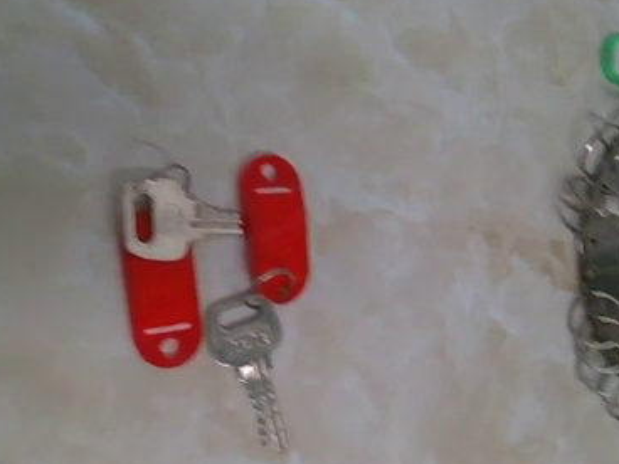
From the lens, point x=275, y=426 is about 213 mm away.
Between point x=101, y=328 and point x=303, y=358, the more distant from the lens is point x=303, y=358.
Comparing point x=22, y=165 and point x=569, y=397, the more distant object is point x=569, y=397.
In this image, the depth of point x=542, y=52 is roughly 290 mm.
From the viewpoint of this photo, point x=93, y=404 is 184 mm away.
